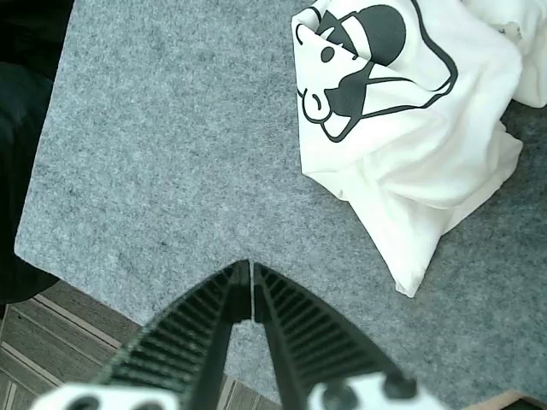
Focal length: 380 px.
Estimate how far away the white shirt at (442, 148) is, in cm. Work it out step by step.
Real size ≈ 13.3 cm
Endpoints: (300, 148), (521, 148)
Size in the image = 521 - 300 = 221 px
Depth = focal length · real size / size in the image = 380 · 13.3 / 221 = 22.9 cm
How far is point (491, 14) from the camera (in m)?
0.215
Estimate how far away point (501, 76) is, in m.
0.200
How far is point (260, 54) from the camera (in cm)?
29.5
